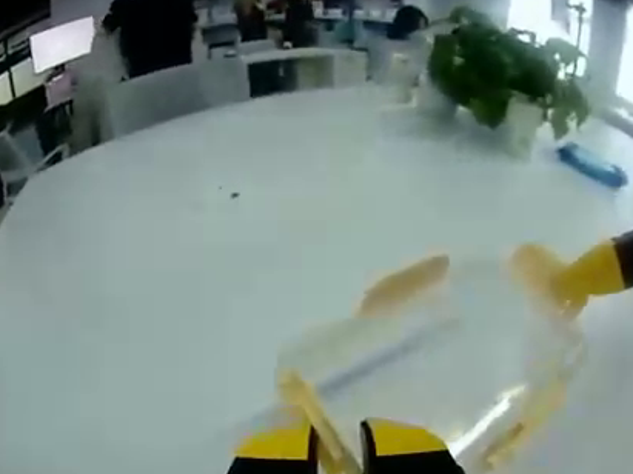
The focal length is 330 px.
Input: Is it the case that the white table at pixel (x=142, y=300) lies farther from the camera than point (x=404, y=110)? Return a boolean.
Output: false
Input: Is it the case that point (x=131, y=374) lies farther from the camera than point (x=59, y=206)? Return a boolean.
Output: false
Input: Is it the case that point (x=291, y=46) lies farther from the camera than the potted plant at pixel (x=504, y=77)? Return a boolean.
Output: true
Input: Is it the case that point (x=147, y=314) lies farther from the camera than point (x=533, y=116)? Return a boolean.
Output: false
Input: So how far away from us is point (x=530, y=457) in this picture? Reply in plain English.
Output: 143 millimetres from the camera.
